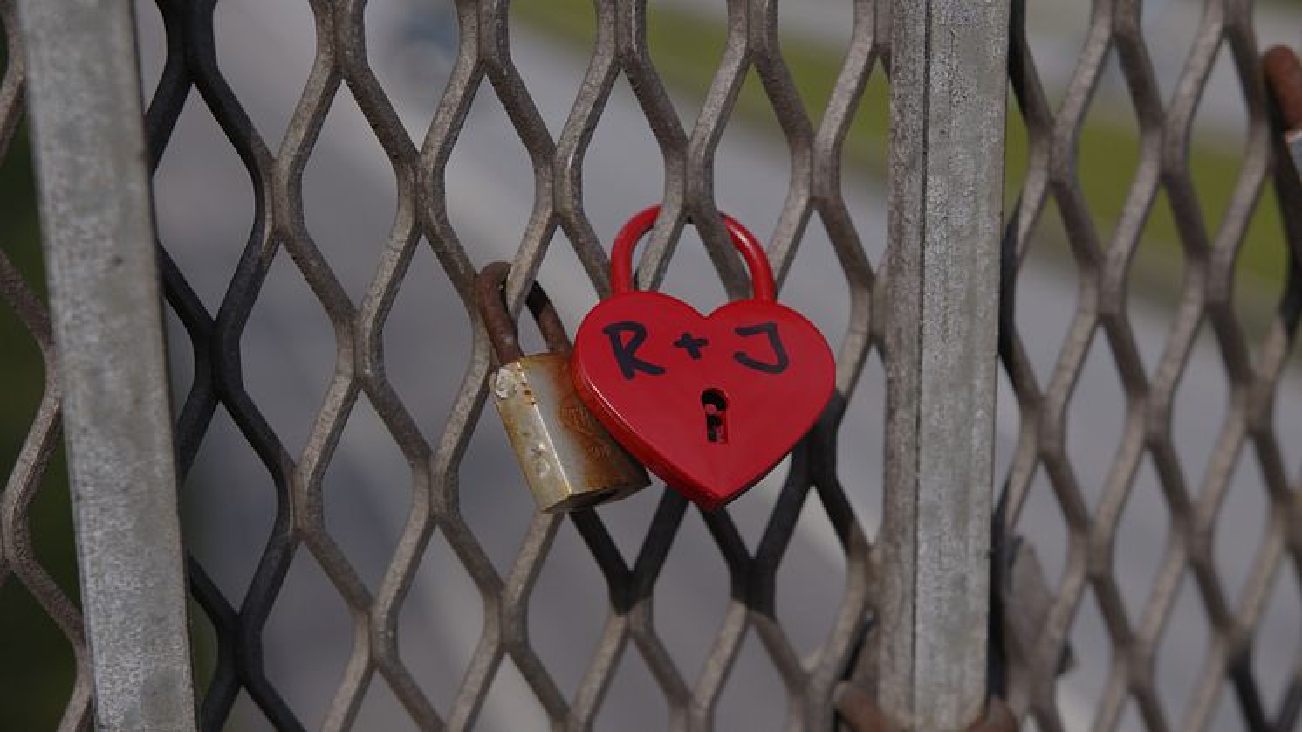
- Point (107, 79) further away than the padlock shackle at (733, 233)? (yes/no)
- no
- Taking depth into account, what's the distance between the red heart-shaped padlock at (700, 374) and the padlock shackle at (733, 233)? Roughly is fine.
- Estimated: 2 inches.
- If you stretched a string from point (952, 504) straight to point (107, 79), how long would it be? Roughly is fine.
- 9 inches
- What's the distance to the red heart-shaped padlock at (700, 374) from the camera position? Roughly is fine.
- 20 inches or so.
- Depth of the brass padlock at (550, 409) from the viewer? Roughly is fine.
- The depth is 20 inches.
